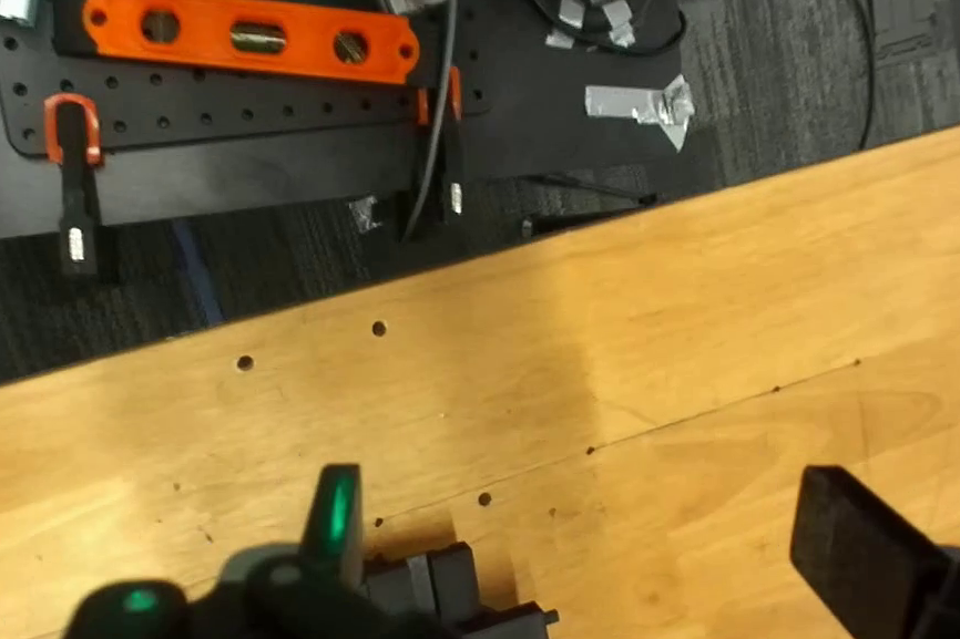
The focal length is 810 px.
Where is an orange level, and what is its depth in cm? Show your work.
Location: (121, 20)
Opposite edges: (54, 14), (418, 48)
Apparent span = sqrt((418 - 54)^2 + (48 - 14)^2) = 366 px
True span ≈ 21.1 cm
Distance from the camera = focal length * true span / apparent span = 810 * 21.1 / 366 = 46.7 cm
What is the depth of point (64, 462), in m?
0.45
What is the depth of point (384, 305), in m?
0.48
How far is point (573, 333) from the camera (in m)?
0.51
